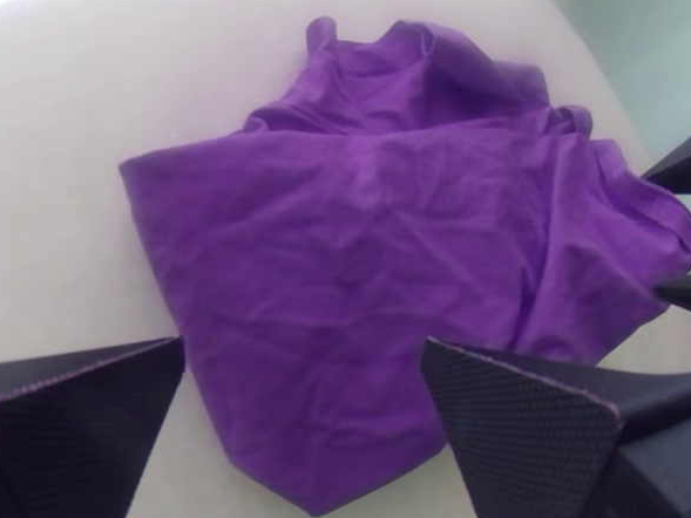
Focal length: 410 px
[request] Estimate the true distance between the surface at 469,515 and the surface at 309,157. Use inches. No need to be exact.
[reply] About 9 in.
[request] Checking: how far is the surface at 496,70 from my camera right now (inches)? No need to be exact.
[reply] Depth: 8 in.
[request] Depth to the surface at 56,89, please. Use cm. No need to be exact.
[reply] Around 15 cm.
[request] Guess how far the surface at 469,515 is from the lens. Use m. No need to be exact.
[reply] I'd say 0.21 m.
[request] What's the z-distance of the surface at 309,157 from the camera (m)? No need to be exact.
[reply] I'd say 0.14 m.
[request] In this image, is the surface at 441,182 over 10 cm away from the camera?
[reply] Yes
